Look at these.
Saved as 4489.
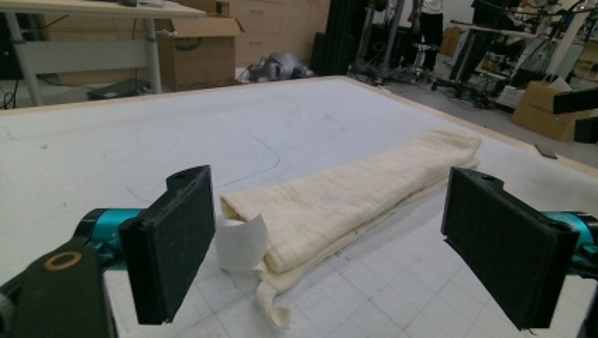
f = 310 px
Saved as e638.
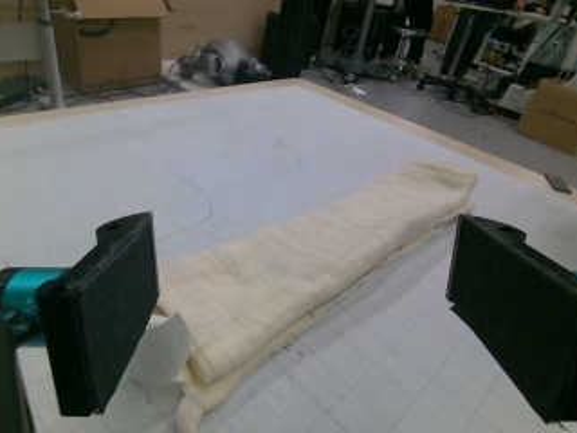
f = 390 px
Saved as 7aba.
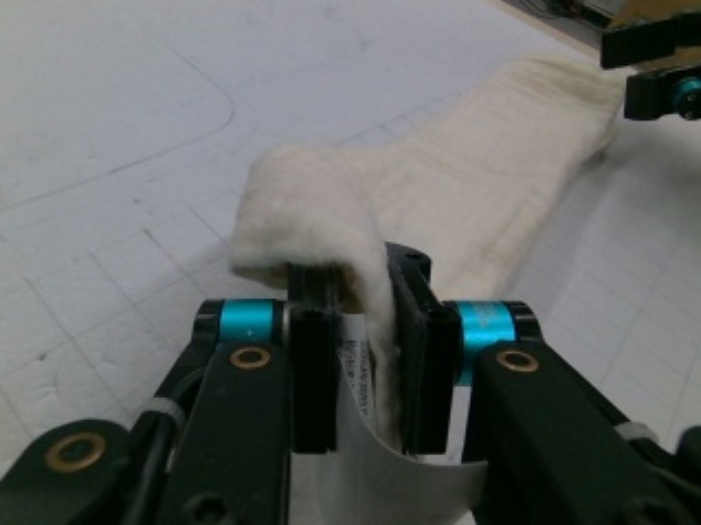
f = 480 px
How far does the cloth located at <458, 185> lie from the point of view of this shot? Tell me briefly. Somewhere near 21.2 cm.
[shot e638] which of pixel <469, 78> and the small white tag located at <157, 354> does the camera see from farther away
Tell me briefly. Pixel <469, 78>, by depth.
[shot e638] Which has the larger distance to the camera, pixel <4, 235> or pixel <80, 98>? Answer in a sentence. Pixel <80, 98> is the more distant one.
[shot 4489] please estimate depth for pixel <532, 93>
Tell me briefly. Estimated at 254.4 cm.
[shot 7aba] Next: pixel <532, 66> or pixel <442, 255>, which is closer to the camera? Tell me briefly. Going with pixel <442, 255>.
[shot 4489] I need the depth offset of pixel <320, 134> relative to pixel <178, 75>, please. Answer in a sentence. That's about -186.0 cm.
